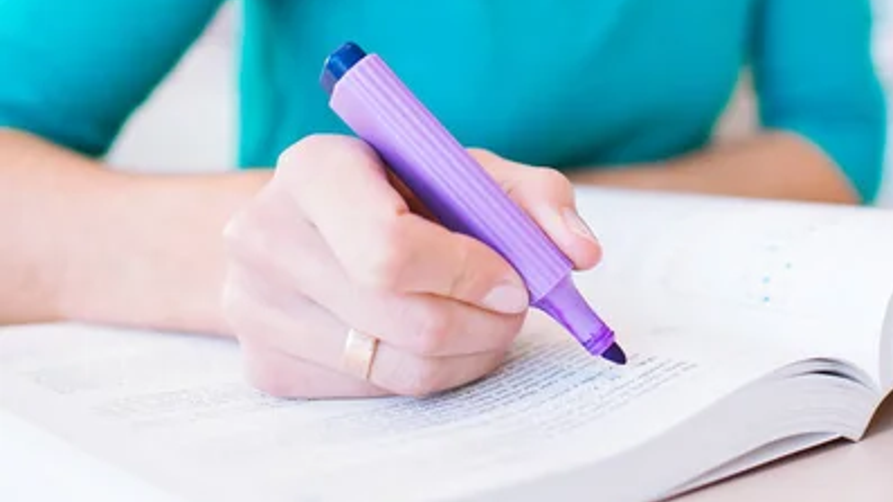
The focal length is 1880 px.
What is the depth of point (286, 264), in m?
0.54
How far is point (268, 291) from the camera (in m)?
0.55
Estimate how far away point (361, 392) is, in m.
0.55
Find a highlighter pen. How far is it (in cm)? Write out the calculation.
Pixel: (457, 187)
Endpoints: (329, 57), (626, 361)
Apparent size = √((626 − 329)² + (361 − 57)²) = 425 px
Physical size ≈ 12.0 cm
Depth = focal length × physical size / apparent size = 1880 × 12.0 / 425 = 53.1 cm
